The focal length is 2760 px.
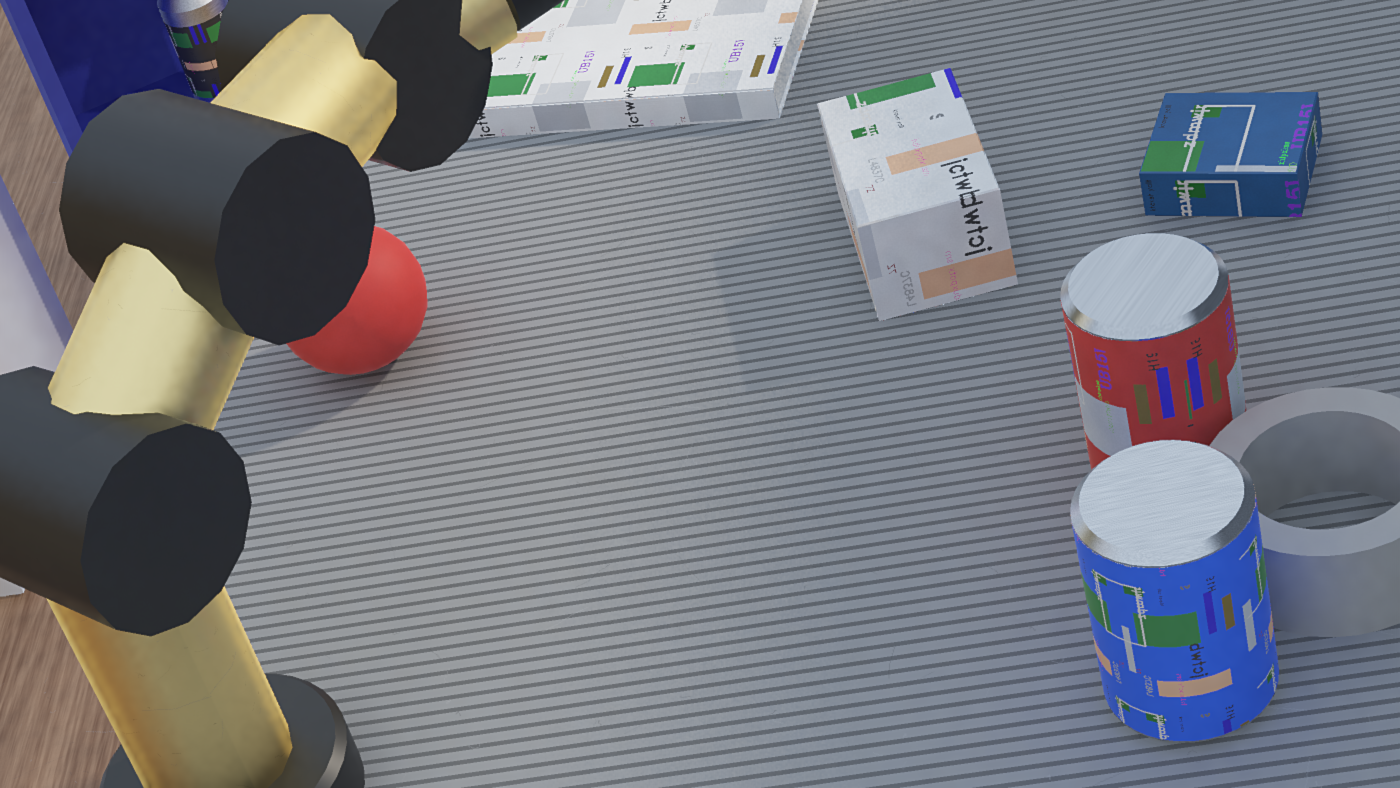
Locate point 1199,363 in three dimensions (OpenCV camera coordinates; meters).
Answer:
(0.218, -0.013, 1.204)

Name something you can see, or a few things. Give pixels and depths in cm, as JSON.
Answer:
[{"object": "can", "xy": [1176, 590], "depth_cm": 108.9}]

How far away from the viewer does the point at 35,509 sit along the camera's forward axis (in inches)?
42.49

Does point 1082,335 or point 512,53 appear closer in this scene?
point 1082,335

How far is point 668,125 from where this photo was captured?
1.600 metres

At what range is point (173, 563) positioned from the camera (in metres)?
1.103

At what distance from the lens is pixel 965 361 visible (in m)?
1.375

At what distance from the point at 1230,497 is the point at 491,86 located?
675mm

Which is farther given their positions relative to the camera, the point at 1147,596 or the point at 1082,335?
the point at 1082,335

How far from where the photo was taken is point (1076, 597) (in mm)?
1230

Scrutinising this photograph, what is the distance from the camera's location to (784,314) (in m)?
1.437

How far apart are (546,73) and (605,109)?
0.179ft

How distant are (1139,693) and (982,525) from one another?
16.5cm

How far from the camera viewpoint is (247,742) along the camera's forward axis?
1184 millimetres

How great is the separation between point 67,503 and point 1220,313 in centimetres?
49.6

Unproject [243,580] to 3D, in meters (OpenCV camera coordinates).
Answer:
(-0.227, 0.093, 1.370)

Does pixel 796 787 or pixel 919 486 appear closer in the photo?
pixel 796 787

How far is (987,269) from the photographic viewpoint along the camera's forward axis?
4.604 ft
